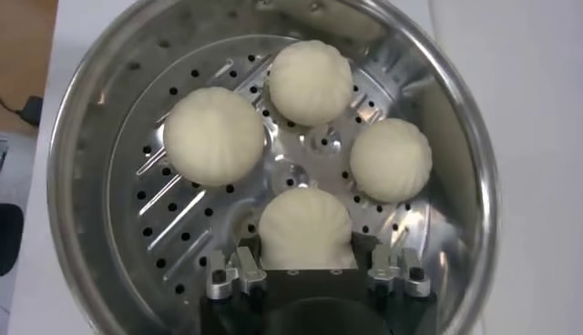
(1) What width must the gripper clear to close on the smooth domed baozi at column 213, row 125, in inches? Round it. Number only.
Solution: 3
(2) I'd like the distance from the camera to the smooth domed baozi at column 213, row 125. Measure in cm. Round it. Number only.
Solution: 20
